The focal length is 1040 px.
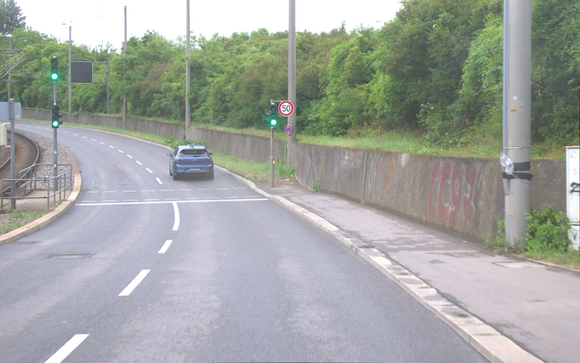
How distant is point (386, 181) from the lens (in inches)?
1073

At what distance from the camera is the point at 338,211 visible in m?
26.2

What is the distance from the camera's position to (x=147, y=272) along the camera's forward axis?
1453cm

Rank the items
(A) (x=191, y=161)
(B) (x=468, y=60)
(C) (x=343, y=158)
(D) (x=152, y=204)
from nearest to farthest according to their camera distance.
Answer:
(B) (x=468, y=60) < (D) (x=152, y=204) < (C) (x=343, y=158) < (A) (x=191, y=161)

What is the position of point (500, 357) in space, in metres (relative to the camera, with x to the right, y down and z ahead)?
(1.58, 1.32, 7.68)

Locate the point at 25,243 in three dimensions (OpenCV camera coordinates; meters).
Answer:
(-5.14, 1.27, 20.24)

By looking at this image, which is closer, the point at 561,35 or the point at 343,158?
the point at 561,35

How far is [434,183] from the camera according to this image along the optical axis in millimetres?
21866

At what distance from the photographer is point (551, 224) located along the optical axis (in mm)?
15257

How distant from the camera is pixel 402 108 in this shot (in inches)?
1240

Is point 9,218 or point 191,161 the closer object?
point 9,218

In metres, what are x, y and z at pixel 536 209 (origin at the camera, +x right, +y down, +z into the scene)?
(3.68, 0.47, 15.31)

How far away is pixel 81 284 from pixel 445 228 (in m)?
9.02

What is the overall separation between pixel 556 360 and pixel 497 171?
9.76 m

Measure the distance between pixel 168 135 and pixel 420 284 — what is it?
6763 cm

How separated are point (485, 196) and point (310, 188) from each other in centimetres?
1984

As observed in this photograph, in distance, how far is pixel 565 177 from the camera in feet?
51.2

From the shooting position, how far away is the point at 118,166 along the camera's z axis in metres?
50.8

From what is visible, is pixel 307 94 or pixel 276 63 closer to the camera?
pixel 307 94

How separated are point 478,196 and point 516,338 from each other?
9666mm

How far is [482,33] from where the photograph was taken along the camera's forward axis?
24990 mm

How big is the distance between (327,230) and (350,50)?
21.1 meters

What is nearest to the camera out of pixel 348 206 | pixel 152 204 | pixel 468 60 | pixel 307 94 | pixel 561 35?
pixel 561 35
